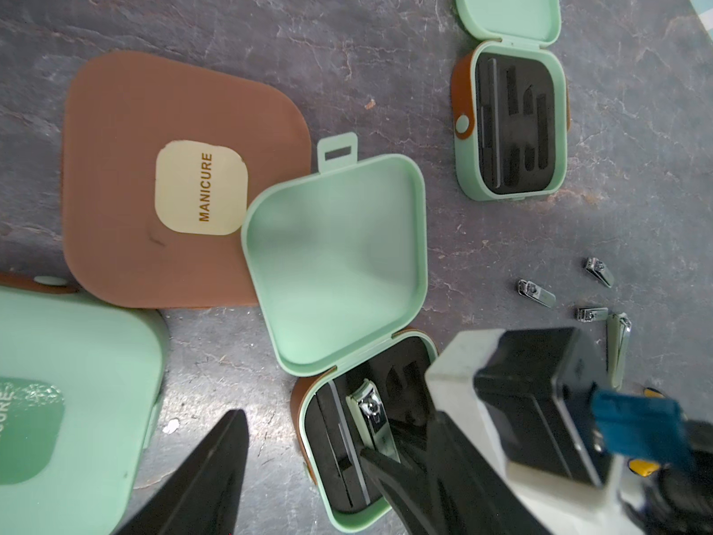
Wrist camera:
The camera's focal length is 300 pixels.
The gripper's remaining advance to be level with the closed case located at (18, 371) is 1.0 in.
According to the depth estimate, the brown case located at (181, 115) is 5.4 in from the camera.
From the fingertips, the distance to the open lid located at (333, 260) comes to 4.1 in.
